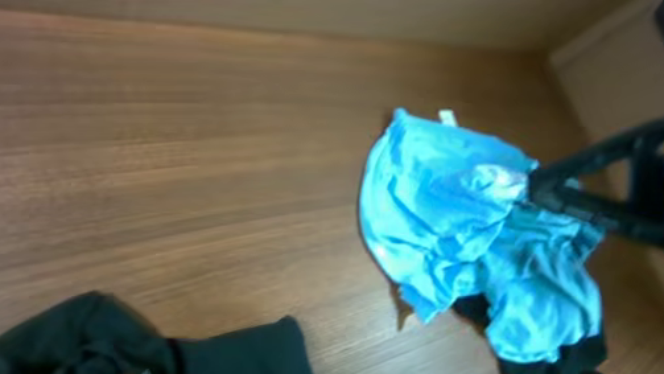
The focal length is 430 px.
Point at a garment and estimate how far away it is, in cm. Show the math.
Pixel: (462, 242)
Opposite edges: (364, 180), (600, 301)
Span in pixels = √((600 − 364)² + (301 − 180)²) = 265 px
Real span ≈ 32.2 cm
Distance from the camera = focal length × real span ÷ span in pixels = 430 × 32.2 ÷ 265 = 52.2 cm
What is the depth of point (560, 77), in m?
0.86
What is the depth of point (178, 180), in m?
0.39
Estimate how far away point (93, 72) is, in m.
0.39
